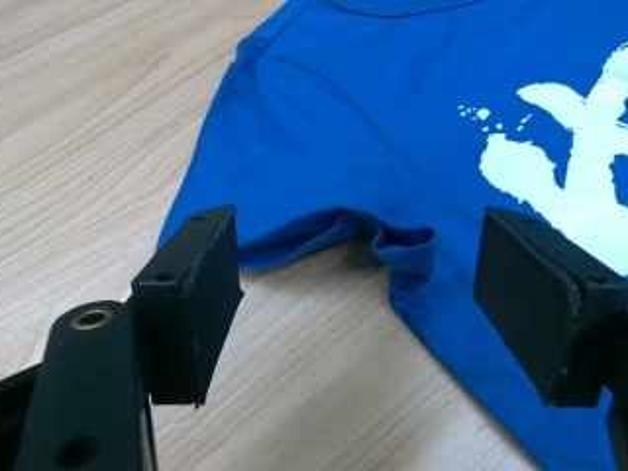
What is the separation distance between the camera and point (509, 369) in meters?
0.15

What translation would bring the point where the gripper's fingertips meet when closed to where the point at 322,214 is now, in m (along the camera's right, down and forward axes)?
(-0.009, -0.009, 0.037)

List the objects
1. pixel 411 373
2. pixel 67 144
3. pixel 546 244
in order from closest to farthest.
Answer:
1. pixel 546 244
2. pixel 411 373
3. pixel 67 144

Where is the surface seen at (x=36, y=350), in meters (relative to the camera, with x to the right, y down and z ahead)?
(-0.108, 0.045, 0.167)

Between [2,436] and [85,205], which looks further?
[85,205]

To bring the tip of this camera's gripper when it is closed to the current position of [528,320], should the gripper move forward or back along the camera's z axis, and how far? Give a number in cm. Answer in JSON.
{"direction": "back", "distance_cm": 2.7}

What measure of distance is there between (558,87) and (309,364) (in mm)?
180

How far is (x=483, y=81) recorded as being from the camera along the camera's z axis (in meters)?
0.21

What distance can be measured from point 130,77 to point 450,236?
18.3cm

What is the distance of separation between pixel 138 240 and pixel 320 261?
79 mm

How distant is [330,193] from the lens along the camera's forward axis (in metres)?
0.19

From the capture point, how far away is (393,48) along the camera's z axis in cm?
22.4

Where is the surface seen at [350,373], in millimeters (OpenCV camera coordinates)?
(13, 51, 156)

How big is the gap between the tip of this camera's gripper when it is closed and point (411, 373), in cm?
6.9

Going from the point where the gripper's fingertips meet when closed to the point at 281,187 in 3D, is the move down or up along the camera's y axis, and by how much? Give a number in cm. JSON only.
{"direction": "up", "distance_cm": 2.3}

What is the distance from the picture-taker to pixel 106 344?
6.5cm

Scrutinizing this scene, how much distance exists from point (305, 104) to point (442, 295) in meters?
0.11

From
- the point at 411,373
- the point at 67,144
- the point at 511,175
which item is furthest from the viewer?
the point at 67,144

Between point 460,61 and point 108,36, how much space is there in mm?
195

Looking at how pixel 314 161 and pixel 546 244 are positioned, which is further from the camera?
pixel 314 161

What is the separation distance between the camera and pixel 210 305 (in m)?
0.08

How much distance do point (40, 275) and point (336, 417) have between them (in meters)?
0.14

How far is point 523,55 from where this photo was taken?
0.713ft

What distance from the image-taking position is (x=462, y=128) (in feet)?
0.65

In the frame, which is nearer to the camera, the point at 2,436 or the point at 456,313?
the point at 2,436

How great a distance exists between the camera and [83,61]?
23.5 cm

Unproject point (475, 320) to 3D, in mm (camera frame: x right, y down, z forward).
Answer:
(62, 33, 161)
